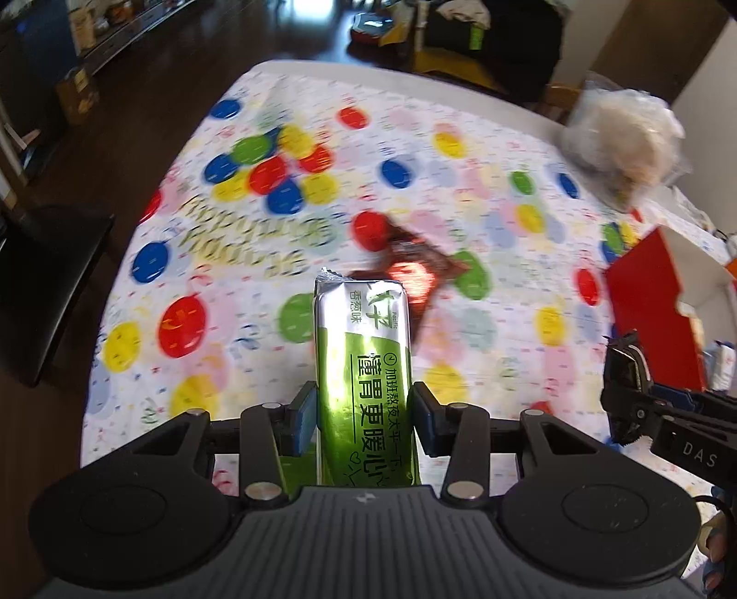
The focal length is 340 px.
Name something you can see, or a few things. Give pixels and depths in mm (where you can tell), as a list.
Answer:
- balloon tablecloth [415,152]: 385 mm
- green foil snack packet [364,364]: 146 mm
- red box [654,295]: 275 mm
- dark chair [51,277]

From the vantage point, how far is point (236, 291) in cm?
27.1

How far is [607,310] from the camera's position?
34.2cm

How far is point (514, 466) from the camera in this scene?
0.805 feet

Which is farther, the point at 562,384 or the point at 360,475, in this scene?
the point at 562,384

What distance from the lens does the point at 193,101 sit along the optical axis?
1441 millimetres

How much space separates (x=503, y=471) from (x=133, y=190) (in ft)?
5.074

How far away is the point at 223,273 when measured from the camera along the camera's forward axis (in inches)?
10.82

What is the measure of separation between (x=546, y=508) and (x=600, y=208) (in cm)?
53.8

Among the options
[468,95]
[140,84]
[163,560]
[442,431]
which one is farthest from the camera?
[140,84]

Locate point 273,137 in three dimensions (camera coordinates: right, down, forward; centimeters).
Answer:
(-10.5, -19.4, 35.1)

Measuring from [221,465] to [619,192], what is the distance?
0.633 metres

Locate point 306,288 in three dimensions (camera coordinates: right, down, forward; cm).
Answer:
(-4.8, -1.6, 28.3)

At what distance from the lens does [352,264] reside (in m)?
0.301

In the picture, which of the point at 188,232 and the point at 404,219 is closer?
the point at 188,232

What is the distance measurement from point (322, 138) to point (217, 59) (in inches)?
83.44

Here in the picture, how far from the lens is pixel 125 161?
120.2cm

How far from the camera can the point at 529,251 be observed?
351 millimetres
